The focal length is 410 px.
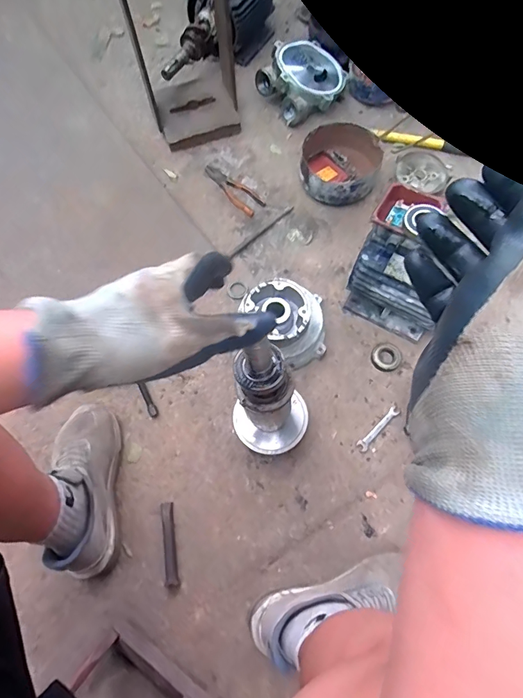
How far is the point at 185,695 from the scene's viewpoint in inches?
25.33

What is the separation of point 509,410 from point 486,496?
0.03m

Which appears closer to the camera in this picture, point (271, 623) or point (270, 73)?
point (271, 623)

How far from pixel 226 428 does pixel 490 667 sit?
0.71 meters

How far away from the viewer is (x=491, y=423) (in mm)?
155

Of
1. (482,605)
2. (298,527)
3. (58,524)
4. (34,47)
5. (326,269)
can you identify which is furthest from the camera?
(34,47)

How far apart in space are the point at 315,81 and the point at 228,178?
0.39m

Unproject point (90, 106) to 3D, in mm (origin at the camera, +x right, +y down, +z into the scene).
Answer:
(-464, -656, 1111)

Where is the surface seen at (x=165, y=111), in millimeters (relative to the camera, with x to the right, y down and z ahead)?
(-248, -613, 1066)

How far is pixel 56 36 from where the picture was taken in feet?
4.00

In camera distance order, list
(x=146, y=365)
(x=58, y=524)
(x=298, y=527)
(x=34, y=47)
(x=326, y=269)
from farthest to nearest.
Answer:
(x=34, y=47) > (x=326, y=269) > (x=298, y=527) > (x=58, y=524) > (x=146, y=365)

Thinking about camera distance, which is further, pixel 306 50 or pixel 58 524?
pixel 306 50

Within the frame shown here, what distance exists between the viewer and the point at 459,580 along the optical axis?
157 millimetres

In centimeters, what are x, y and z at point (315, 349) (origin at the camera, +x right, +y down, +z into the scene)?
(10.9, 0.0, 85.2)

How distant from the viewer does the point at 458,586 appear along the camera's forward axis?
0.16 m

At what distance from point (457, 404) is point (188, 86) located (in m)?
1.23

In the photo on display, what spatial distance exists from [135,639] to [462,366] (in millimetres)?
758

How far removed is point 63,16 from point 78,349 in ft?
4.88

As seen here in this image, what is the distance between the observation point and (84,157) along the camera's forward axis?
1195mm

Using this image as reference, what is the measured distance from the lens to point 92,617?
713mm

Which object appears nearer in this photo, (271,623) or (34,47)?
(271,623)

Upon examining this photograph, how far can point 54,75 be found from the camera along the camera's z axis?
1086 millimetres

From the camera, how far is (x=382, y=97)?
3.696ft
